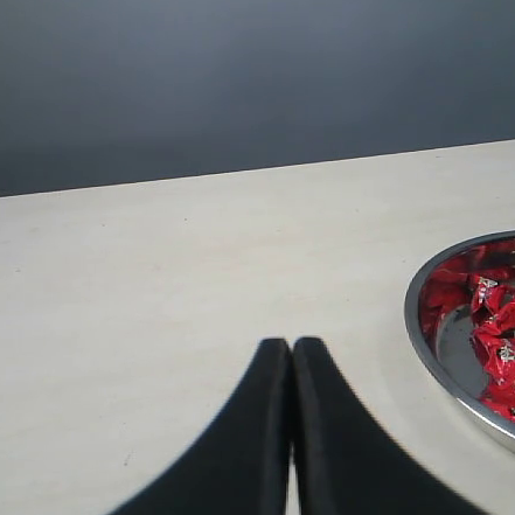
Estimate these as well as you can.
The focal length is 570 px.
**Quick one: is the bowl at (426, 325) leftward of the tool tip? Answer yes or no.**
no

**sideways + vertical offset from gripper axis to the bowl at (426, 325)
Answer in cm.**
10.2 cm right / 14.0 cm down

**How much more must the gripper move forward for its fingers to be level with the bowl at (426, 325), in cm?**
26.5 cm

